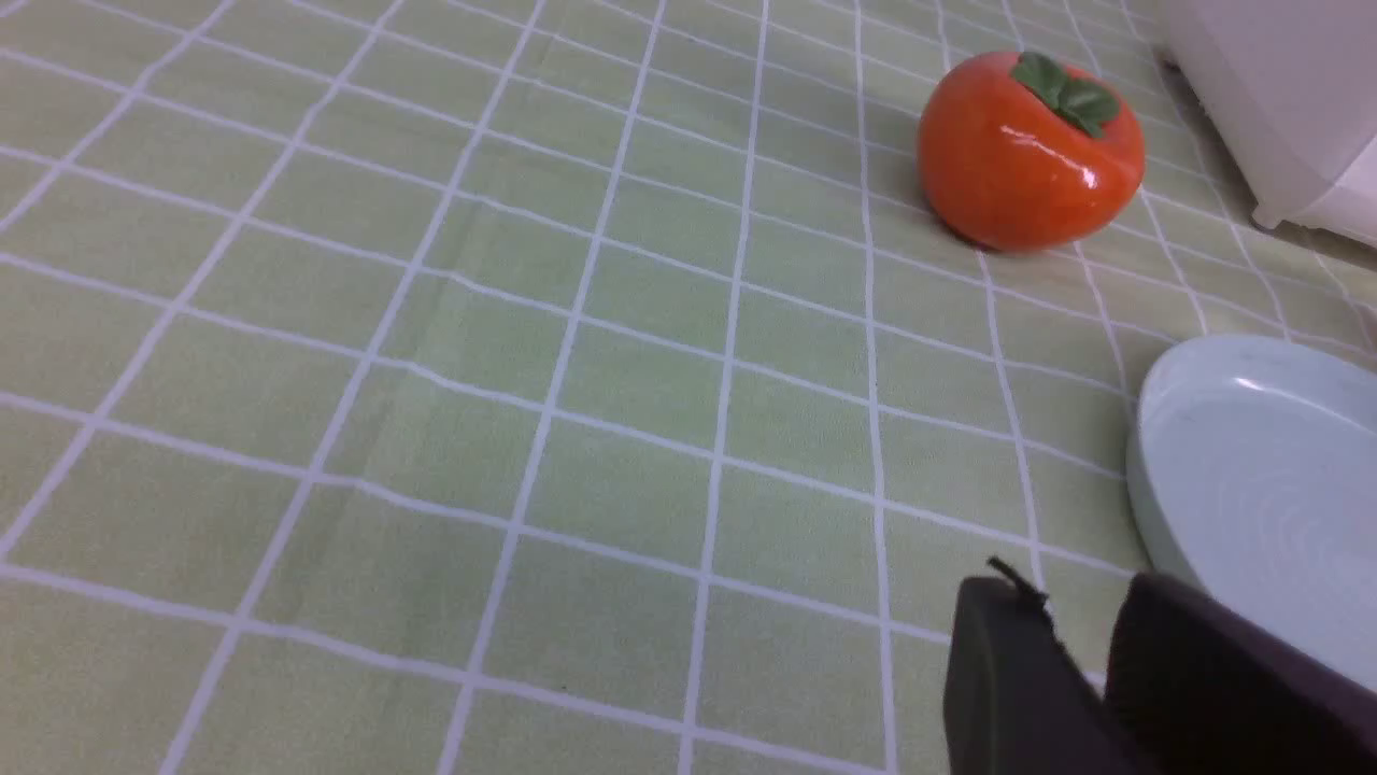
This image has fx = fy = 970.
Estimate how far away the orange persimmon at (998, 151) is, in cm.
34.3
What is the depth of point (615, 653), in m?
0.207
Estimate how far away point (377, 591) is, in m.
0.200
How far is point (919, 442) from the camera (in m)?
0.286
